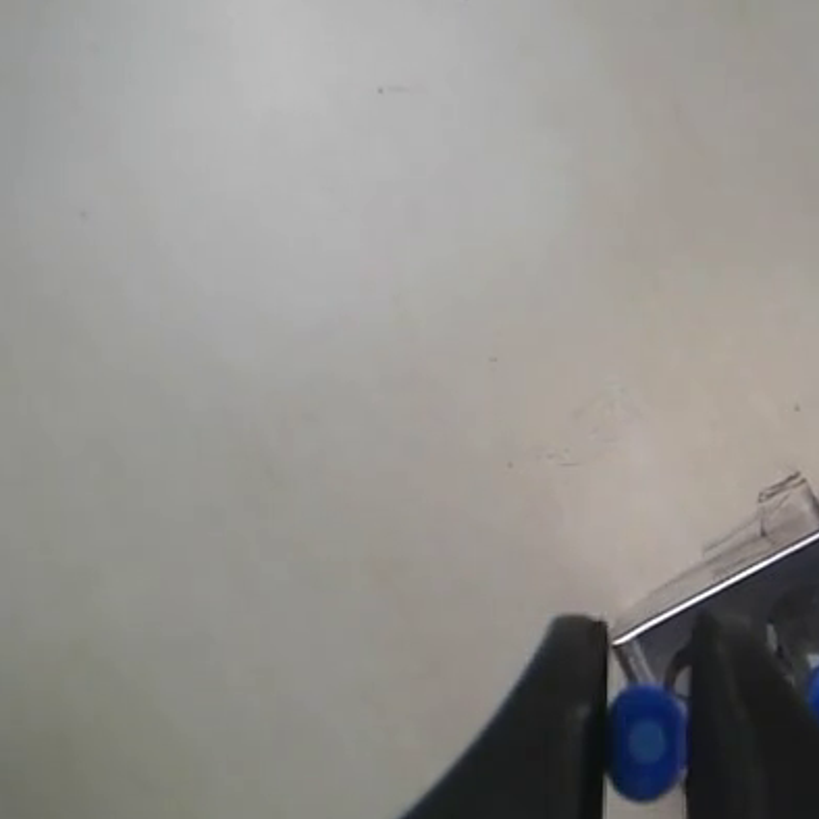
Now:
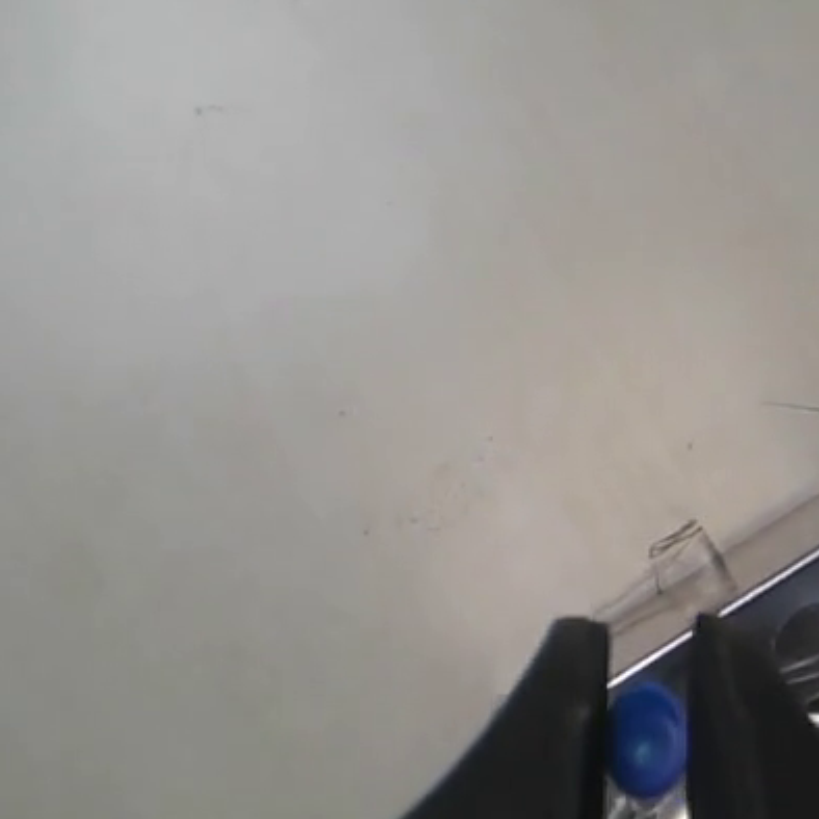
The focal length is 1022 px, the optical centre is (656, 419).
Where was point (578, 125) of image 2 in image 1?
[709, 114]
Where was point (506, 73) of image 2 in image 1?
[647, 67]
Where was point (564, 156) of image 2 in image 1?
[695, 142]
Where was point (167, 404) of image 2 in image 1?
[348, 346]
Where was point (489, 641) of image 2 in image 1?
[612, 566]
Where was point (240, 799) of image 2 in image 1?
[396, 685]
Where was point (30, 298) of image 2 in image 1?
[240, 252]
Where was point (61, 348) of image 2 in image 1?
[264, 295]
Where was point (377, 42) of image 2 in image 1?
[536, 38]
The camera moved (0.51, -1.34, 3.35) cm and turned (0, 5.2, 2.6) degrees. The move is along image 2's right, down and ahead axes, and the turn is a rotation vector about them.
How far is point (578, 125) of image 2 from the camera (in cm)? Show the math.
Same point in image 1: (709, 114)
Lens distortion: small
Without the rotation = (709, 114) rotated by (0, -5.2, -2.6) degrees = (602, 114)
Disparity in x = 602 − 578 = 24 px
Pixels from centre = 602 − 656 = -54 px
Depth = (focal length × move right − pixels from centre × move ahead) / disparity = (1022 × 0.51 − (-54) × 3.35) / 24 = (521.22 − (-180.9)) / 24 = 702.12 / 24 = 29.3 cm
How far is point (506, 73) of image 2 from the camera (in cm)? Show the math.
Same point in image 1: (647, 67)
Lens distortion: small
Without the rotation = (647, 67) rotated by (0, -5.2, -2.6) degrees = (538, 68)
Disparity in x = 538 − 506 = 32 px
Pixels from centre = 538 − 656 = -118 px
Depth = (focal length × move right − pixels from centre × move ahead) / disparity = (1022 × 0.51 − (-118) × 3.35) / 32 = (521.22 − (-395.3)) / 32 = 916.52 / 32 = 28.6 cm
